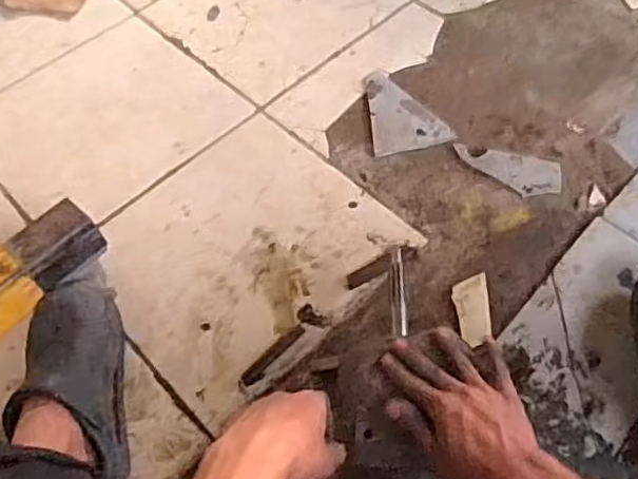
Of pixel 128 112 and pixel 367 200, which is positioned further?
pixel 128 112

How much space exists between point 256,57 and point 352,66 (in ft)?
0.609

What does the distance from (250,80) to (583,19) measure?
0.641 metres

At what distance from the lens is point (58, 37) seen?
132.2cm

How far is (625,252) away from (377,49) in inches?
22.47

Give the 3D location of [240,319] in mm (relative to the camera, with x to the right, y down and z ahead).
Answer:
(-105, 108, 944)

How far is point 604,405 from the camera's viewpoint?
811mm

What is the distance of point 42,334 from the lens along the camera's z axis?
2.802ft

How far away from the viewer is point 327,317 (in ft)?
3.045

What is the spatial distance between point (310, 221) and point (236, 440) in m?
0.574

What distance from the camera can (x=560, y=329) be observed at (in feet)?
2.826

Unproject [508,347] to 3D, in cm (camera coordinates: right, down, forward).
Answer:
(25.0, 14.0, 86.1)

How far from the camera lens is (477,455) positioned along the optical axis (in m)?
0.534

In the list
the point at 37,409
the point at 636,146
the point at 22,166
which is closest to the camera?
the point at 37,409

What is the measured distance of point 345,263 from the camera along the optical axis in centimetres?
96.2

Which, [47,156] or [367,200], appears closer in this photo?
[367,200]

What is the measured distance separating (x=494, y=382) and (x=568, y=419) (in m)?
0.264

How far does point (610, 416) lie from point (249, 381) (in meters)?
0.455

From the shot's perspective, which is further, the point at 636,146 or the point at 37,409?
the point at 636,146

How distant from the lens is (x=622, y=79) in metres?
1.120

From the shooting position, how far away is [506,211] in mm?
990

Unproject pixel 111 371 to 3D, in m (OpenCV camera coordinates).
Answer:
(-0.252, 0.159, 0.857)

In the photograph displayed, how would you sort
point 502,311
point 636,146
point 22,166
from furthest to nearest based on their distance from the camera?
point 22,166
point 636,146
point 502,311
